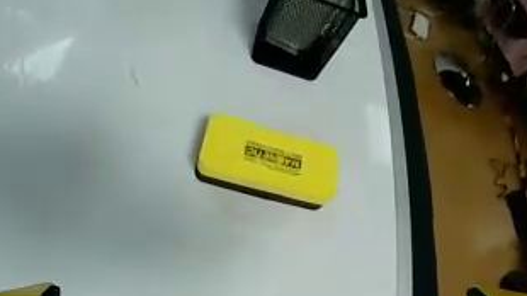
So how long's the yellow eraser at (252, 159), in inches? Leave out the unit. 4.2
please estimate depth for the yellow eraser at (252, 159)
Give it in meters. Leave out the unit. 0.268
